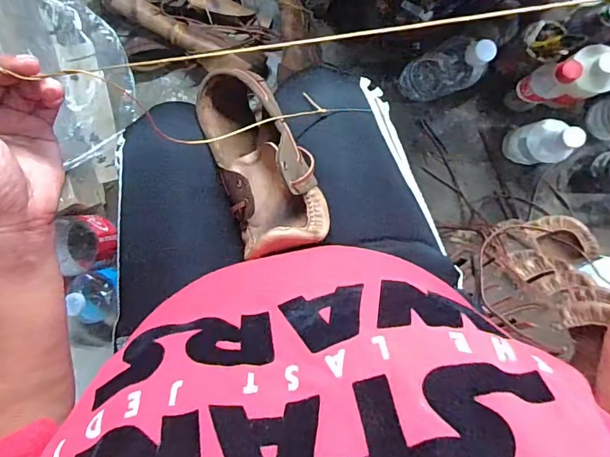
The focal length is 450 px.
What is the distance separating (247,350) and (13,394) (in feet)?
0.554

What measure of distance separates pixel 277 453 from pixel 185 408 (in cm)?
5.1

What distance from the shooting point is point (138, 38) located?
0.836 metres

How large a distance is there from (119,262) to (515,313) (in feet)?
1.594

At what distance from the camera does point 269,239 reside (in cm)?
40.1

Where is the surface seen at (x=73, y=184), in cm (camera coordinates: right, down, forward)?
(-36.6, -7.1, 67.8)

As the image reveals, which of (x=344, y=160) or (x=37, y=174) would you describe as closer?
(x=37, y=174)

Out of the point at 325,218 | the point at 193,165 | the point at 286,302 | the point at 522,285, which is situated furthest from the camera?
the point at 522,285

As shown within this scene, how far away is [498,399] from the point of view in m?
0.233

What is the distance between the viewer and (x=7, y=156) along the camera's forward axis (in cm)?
25.3

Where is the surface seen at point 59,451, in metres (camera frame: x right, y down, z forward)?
(-0.132, 0.117, 0.247)

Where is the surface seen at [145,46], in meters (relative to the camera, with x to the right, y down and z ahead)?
(-0.317, -0.361, 0.834)

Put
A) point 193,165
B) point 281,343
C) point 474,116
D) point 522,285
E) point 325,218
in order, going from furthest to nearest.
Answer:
point 474,116, point 522,285, point 193,165, point 325,218, point 281,343

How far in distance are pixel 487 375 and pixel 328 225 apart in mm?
210

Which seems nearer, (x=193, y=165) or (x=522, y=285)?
(x=193, y=165)

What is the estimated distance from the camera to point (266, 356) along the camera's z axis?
0.892 feet

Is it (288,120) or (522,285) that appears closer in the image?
(288,120)

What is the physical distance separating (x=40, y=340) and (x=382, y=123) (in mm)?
371

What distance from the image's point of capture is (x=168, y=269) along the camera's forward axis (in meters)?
0.497

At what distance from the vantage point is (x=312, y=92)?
1.521 ft

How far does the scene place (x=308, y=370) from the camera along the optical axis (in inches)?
10.25

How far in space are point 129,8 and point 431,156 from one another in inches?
24.17

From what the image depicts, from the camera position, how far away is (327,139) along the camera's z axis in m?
0.457
